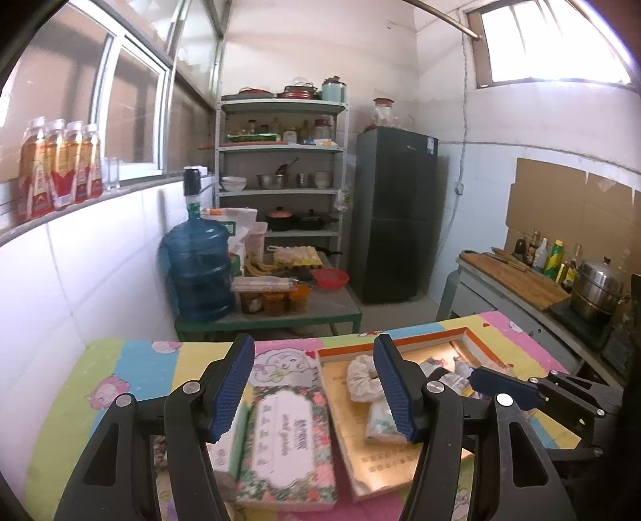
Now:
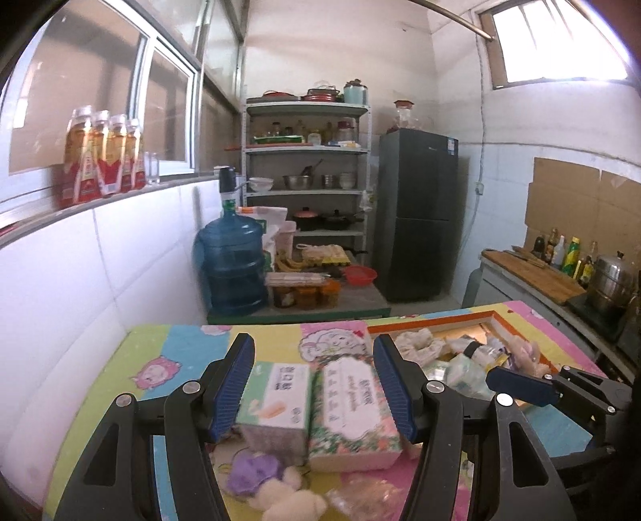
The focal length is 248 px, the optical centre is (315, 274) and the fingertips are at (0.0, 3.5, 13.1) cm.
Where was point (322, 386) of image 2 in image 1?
[255, 424]
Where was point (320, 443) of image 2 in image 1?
[246, 488]
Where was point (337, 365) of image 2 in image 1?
[273, 400]
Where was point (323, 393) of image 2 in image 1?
[254, 432]
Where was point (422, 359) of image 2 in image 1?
[375, 392]
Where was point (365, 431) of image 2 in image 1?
[295, 479]
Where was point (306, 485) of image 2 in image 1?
[242, 519]
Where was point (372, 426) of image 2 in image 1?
[303, 474]
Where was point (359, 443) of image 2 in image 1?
[286, 491]
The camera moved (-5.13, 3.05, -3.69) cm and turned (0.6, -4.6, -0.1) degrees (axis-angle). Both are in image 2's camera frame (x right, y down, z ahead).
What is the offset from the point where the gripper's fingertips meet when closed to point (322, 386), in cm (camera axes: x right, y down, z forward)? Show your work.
Same point in image 1: (255, 424)
Lens distortion: too large to triangulate
Estimated depth ≈ 25.1 cm
Right of the camera ≈ 0.7 cm
Down from the camera ≈ 12.3 cm
From the fingertips = (right, down, depth) - fingertips = (0.7, 12.3, 25.1) - (0.0, 3.5, 13.1) = (0.7, 8.8, 12.0) cm
Between the fingers? no
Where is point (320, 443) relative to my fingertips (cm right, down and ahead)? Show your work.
Same point in image 1: (246, 488)
Lens distortion: too large to triangulate
Estimated depth ≈ 18.4 cm
Right of the camera ≈ 0.4 cm
Down from the camera ≈ 15.2 cm
From the fingertips = (right, down, depth) - fingertips = (0.4, 15.2, 18.4) - (0.0, 3.5, 13.1) = (0.4, 11.7, 5.3) cm
Between the fingers? no
